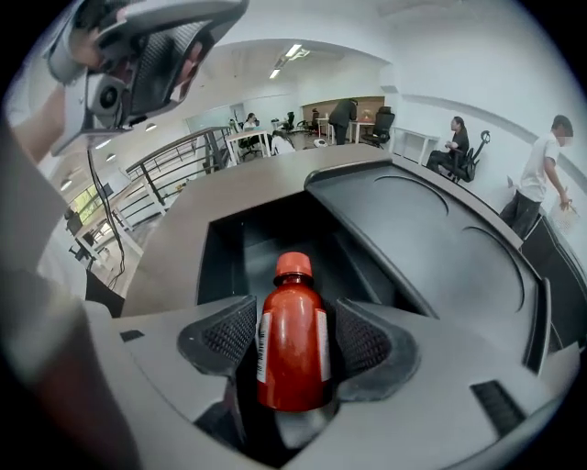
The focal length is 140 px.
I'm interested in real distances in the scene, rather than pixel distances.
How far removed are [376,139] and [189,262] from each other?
396.2 centimetres

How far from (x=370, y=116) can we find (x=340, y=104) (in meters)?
1.18

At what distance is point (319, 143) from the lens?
367.2 cm

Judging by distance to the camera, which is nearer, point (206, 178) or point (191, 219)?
point (191, 219)

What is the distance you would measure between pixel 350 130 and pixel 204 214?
16.553 feet

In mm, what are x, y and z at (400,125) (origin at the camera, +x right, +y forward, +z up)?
(2426, 2290, 2442)

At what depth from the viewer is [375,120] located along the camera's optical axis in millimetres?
2613

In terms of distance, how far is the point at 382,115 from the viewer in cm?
233.9

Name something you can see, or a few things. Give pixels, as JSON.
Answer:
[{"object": "open black box", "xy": [266, 243]}, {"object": "small red bottle", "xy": [294, 344]}]

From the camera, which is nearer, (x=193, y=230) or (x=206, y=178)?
(x=193, y=230)

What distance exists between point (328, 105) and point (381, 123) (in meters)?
3.14

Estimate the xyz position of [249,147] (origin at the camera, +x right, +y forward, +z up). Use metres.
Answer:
(-1.484, 4.083, 2.763)

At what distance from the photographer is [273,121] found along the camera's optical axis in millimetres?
6374

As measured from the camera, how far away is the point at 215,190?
33.5cm

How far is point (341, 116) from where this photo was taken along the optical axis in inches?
99.10

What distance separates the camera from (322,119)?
4723 millimetres

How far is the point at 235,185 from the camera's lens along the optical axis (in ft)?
1.09
